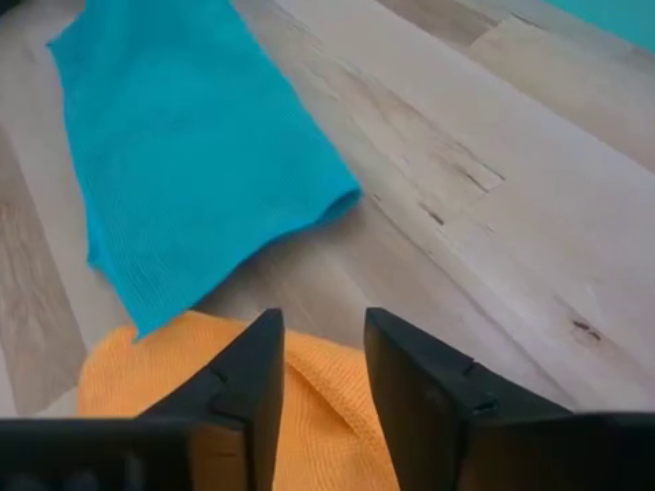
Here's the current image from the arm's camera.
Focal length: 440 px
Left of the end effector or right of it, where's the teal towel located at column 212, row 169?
Left.

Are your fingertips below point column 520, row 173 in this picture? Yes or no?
Yes.

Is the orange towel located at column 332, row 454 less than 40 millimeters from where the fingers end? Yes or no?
No.

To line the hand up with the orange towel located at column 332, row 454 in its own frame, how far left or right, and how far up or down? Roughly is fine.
Right 0.01 meters, down 0.08 meters.

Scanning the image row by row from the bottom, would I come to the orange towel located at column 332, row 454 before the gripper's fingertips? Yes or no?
Yes.

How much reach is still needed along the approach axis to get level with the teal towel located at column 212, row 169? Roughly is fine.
0.16 meters.

